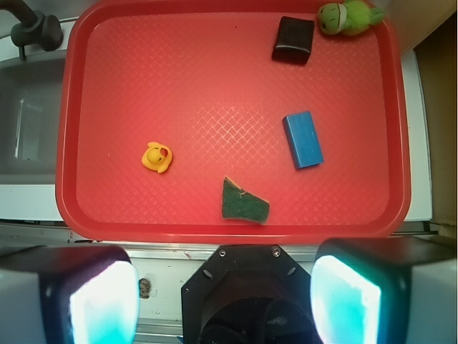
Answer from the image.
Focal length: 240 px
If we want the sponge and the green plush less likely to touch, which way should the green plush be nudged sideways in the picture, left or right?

right

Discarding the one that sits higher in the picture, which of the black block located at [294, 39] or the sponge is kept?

the sponge

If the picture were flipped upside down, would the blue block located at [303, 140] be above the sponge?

no

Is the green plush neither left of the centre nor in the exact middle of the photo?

yes

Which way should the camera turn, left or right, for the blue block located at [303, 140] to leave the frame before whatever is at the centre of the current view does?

left

